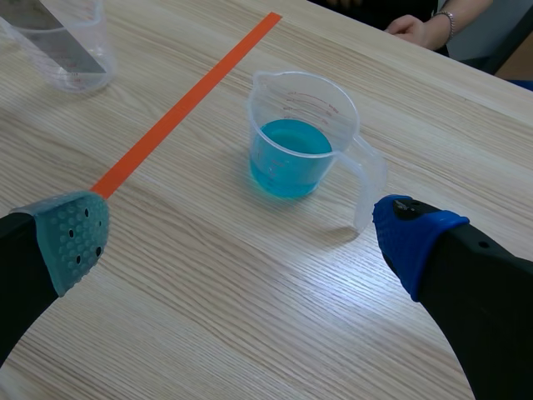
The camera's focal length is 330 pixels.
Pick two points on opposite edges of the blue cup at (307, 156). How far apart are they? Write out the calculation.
Real size ≈ 10.7 cm
Edge pixels: (291, 196), (338, 86)
Size in pixels = √((338 - 291)² + (196 - 86)²) = 120 px
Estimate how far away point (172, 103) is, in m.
0.37
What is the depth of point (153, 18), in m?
0.44
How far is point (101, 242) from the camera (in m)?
0.10
